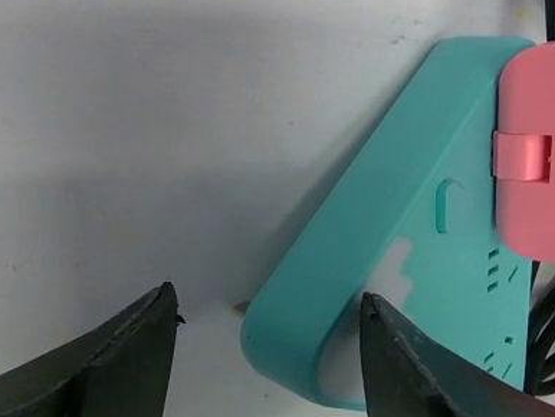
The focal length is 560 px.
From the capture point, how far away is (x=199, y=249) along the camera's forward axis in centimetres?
17.5

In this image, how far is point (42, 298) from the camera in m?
0.156

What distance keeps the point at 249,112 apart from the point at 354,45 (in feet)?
0.141

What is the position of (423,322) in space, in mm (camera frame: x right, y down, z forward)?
(44, 35, 168)

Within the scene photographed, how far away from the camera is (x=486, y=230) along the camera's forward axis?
0.584 ft

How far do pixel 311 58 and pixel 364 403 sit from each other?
0.346ft

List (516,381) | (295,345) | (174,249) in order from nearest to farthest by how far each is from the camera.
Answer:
(295,345), (174,249), (516,381)

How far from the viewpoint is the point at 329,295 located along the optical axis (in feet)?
0.477

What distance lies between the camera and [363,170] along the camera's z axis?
0.167 meters

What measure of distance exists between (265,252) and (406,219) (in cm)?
5.4

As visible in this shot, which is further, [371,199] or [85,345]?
[371,199]

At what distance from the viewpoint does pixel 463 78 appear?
0.562 feet

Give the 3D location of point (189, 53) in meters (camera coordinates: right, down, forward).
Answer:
(-0.025, -0.043, 0.160)

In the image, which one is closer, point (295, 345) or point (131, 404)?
point (131, 404)

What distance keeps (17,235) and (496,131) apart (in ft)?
0.458

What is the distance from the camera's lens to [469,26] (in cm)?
20.6

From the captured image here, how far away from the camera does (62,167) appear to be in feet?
0.494

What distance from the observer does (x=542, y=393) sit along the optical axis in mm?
270

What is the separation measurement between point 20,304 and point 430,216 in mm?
116

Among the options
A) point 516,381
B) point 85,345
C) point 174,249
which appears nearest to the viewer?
point 85,345

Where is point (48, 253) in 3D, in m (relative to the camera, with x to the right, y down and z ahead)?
(-0.062, 0.012, 0.154)

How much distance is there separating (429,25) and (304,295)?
109 mm

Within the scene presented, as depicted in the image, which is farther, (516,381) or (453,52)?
(516,381)
